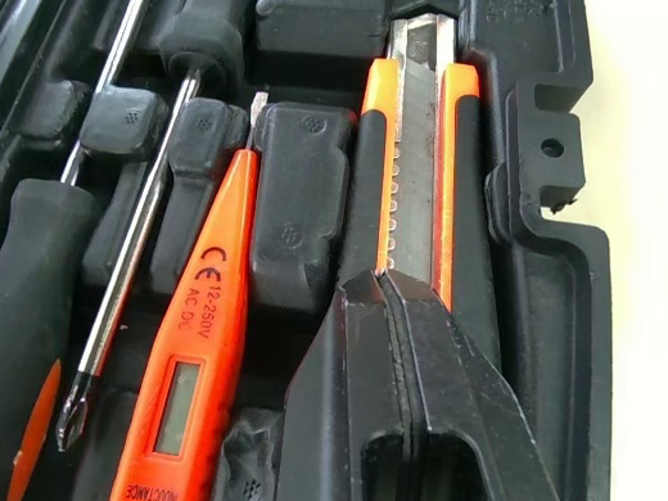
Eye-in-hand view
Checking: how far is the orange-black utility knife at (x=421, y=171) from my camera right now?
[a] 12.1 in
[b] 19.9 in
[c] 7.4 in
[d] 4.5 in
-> [d]
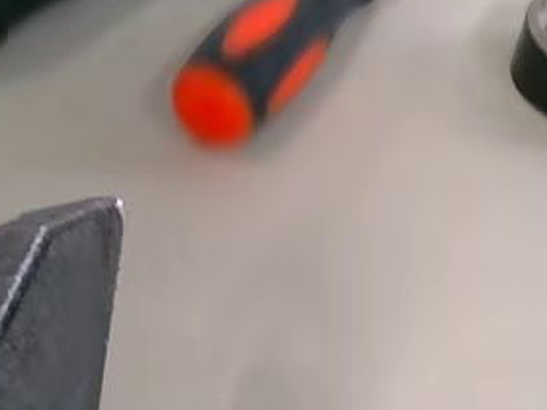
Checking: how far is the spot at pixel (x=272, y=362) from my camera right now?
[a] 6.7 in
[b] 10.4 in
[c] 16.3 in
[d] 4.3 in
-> [a]
